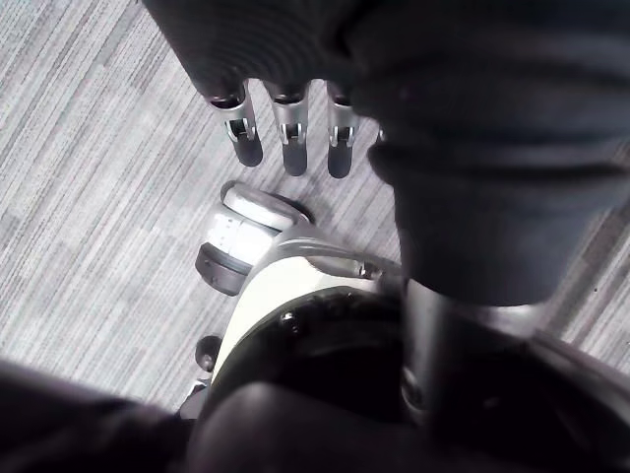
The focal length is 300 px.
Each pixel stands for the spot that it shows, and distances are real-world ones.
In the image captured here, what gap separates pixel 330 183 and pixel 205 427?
58.5cm

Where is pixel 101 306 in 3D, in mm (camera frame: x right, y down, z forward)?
(-449, 124, 604)

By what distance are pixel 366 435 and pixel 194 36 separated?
100mm

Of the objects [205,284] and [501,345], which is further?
[205,284]

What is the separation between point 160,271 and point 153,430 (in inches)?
24.85

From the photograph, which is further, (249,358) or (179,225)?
(179,225)

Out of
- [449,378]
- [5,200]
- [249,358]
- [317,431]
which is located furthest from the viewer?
[5,200]

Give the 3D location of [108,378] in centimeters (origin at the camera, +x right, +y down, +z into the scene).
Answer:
(-45.0, 27.9, 62.5)

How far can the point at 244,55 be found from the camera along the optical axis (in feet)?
0.263

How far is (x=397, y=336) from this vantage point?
0.320ft

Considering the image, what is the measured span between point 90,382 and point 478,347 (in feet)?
2.642

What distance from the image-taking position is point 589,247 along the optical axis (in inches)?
25.19

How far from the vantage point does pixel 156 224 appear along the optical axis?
59.5 cm

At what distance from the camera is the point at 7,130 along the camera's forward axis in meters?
0.542

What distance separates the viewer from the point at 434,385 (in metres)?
0.073

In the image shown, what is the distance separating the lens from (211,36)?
7.8 centimetres

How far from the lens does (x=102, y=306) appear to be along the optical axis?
604mm

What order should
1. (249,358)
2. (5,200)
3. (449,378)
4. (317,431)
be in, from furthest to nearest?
(5,200) > (249,358) > (449,378) > (317,431)

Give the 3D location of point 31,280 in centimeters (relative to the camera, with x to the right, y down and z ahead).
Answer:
(-57.2, 6.8, 58.2)

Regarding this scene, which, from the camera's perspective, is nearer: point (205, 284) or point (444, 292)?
point (444, 292)

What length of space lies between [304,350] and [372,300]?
0.030 meters

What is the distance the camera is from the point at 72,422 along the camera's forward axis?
42 mm

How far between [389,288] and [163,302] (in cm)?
62.5
